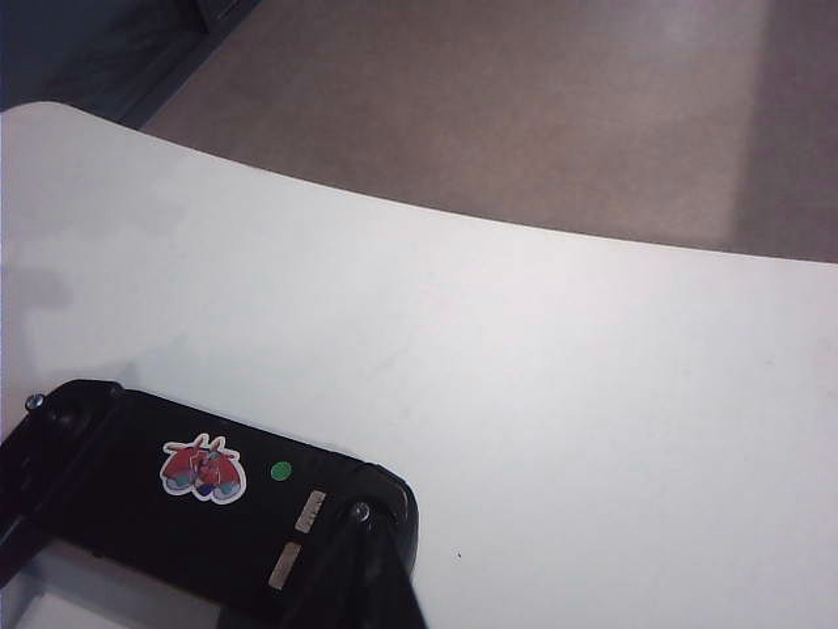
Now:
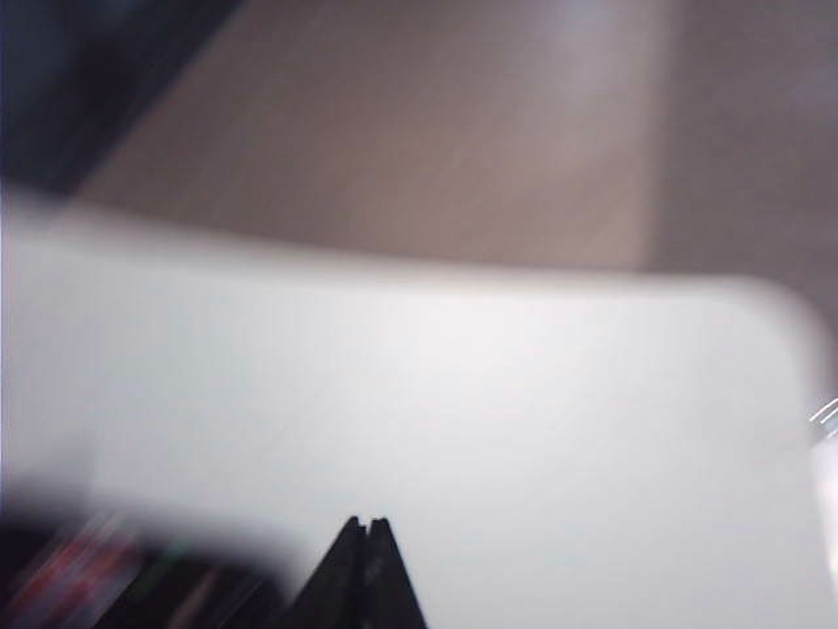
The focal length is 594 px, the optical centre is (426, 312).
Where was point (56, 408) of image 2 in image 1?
[174, 312]
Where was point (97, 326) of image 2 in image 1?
[212, 237]
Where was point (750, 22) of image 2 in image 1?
out of view
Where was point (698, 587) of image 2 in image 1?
[804, 566]
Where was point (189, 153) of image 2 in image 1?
[276, 64]
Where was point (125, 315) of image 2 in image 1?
[238, 228]
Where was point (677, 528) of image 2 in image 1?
[788, 505]
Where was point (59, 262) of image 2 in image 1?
[175, 169]
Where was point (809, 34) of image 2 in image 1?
out of view
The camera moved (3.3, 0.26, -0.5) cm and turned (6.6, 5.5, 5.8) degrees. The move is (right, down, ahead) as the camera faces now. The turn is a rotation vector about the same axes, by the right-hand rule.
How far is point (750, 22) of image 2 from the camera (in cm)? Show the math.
In image 1: out of view, so can't triangulate
Depth by eye ~ 209.9 cm
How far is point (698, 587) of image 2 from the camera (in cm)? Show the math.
In image 1: (804, 566)
Lens distortion: small
With the camera's turn undone = (804, 566) rotated by (-6.6, -5.5, -5.8) degrees = (772, 596)
Disparity in x = 772 - 698 = 74 px
Pixels from centre = 772 - 426 = 346 px
Depth = (focal length * move right - pixels from centre * move ahead) / disparity = (594 * 3.3 - 346 * (-0.5)) / 74 = (1960.2 - (-173)) / 74 = 2133.2 / 74 = 28.8 cm
